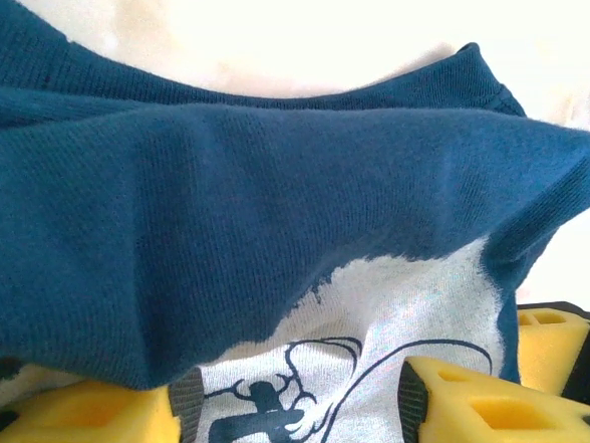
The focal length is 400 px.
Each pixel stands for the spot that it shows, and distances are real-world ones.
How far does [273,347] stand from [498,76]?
5.55 inches

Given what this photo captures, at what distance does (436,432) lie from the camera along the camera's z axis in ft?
0.230

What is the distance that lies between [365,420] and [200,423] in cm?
5.0

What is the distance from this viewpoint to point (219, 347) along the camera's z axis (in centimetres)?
7.3

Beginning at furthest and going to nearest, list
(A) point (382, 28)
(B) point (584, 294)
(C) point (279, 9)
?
(B) point (584, 294) > (A) point (382, 28) > (C) point (279, 9)

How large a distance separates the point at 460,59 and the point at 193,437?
0.460 feet

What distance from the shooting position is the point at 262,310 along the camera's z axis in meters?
0.072

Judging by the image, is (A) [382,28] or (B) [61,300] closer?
(B) [61,300]

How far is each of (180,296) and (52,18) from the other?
0.182 feet

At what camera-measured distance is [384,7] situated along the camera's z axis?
0.386 ft

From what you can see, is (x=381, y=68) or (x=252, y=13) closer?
(x=252, y=13)

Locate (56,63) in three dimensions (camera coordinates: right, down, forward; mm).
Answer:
(-43, -29, 72)

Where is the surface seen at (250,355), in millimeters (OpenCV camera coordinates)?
(-11, 32, 93)

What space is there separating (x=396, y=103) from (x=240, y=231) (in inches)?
3.08

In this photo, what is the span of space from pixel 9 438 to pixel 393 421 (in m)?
0.102

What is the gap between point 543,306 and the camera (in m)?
0.172

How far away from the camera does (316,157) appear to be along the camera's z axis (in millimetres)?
77

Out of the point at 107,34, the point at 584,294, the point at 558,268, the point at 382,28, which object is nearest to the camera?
the point at 107,34

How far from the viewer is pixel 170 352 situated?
0.069m

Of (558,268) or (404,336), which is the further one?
(558,268)

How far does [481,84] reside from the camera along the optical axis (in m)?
0.138

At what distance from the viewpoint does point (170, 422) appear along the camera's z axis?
7.6 centimetres

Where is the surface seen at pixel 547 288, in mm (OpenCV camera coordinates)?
(153, 41, 237)
